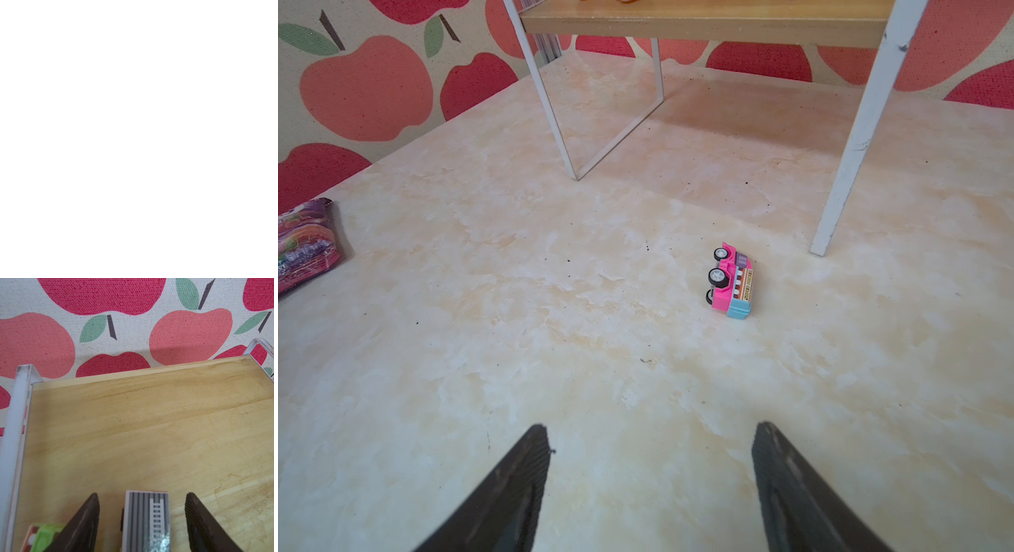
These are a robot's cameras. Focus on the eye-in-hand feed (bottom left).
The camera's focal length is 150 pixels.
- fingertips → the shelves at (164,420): 7.7 centimetres
